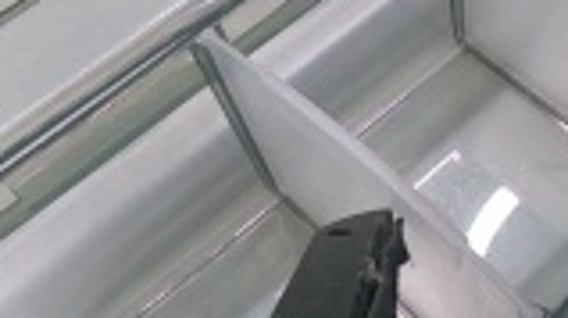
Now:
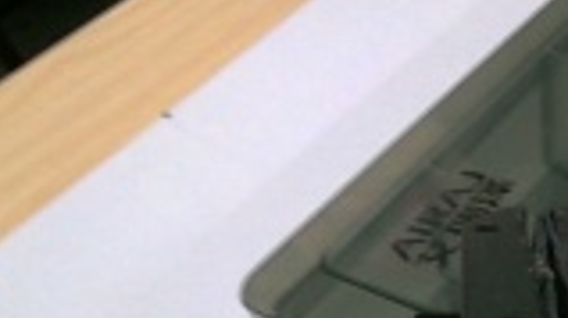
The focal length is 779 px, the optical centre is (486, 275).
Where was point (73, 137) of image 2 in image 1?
out of view
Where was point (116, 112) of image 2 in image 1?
out of view
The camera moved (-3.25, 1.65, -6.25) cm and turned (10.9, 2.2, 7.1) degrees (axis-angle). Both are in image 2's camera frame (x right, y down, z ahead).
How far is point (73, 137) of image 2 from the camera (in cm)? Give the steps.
Same point in image 1: out of view, so can't triangulate
Depth ≈ 29.0 cm
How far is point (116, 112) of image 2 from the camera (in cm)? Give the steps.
Same point in image 1: out of view, so can't triangulate
Depth ≈ 29.7 cm
